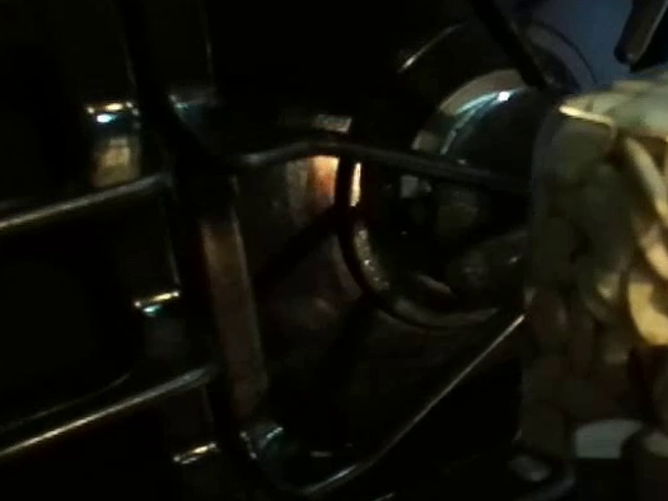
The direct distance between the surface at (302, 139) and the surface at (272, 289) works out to 0.085m.
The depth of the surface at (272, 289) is 0.296m.
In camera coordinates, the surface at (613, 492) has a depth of 0.115m.
